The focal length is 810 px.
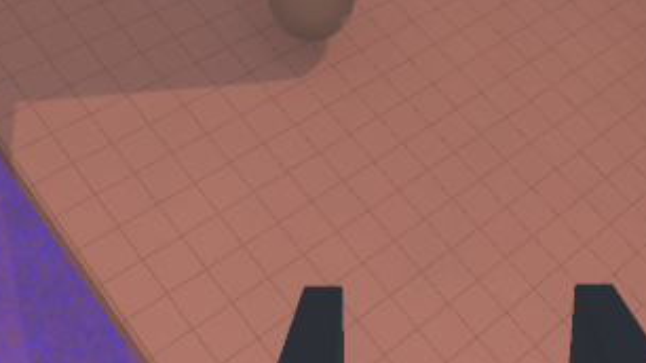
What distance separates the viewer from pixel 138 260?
32.3cm

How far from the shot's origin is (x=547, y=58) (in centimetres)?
39.9

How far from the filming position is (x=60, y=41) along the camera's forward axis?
14.49 inches

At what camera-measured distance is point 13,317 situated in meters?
1.238

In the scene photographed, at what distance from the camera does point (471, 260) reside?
0.339m

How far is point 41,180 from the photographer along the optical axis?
33.5 cm

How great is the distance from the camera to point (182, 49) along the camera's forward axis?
37.4 cm

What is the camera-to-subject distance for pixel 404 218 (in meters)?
0.345
